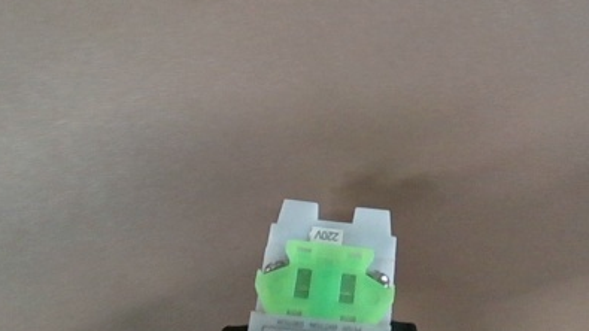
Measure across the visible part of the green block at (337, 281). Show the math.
True size ≈ 3.7 cm
Edges: (258, 273), (392, 288)
Apparent size = √((392 - 258)² + (288 - 273)²) = 135 px
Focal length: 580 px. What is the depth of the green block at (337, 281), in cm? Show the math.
Depth = focal length · true size / apparent size = 580 · 3.7 / 135 = 15.9 cm
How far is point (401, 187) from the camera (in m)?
0.20
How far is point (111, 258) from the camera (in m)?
0.21
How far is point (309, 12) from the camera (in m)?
0.19
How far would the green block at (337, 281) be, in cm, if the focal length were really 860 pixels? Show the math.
Depth = focal length · true size / apparent size = 860 · 3.7 / 135 = 23.6 cm
